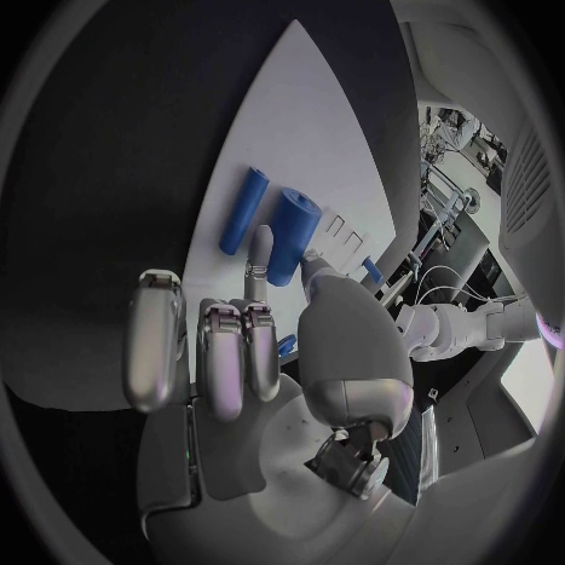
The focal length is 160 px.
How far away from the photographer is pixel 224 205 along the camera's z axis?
100 mm

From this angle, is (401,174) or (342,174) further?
(401,174)

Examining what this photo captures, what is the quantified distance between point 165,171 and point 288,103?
8.0 cm

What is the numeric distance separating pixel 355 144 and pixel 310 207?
7.6cm

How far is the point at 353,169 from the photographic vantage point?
13.9 centimetres

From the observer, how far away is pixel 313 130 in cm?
9.6

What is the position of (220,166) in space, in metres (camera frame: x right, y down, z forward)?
(-0.036, -0.055, 0.083)

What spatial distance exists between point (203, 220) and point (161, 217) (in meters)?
0.029

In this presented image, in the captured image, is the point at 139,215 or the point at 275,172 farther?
the point at 275,172

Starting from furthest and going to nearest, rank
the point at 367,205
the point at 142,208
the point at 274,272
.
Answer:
the point at 367,205
the point at 274,272
the point at 142,208

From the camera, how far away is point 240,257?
0.448 feet

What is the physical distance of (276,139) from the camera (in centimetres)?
8.9

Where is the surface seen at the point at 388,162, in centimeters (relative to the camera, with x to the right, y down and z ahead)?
(13.7, -12.2, 16.2)

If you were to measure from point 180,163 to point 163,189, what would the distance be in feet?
0.052

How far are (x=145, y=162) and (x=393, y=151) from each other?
0.814ft

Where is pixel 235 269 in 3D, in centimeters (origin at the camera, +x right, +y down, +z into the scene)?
(-4.2, -1.0, 14.2)

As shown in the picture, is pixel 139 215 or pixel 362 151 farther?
pixel 362 151

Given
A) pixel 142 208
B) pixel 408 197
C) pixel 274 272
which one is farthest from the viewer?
pixel 408 197

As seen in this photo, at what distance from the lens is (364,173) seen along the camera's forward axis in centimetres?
15.1

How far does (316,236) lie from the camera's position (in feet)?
0.532

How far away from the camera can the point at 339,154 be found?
0.393 ft

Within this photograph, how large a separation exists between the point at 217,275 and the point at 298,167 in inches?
3.82

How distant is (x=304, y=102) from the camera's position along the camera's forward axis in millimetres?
80
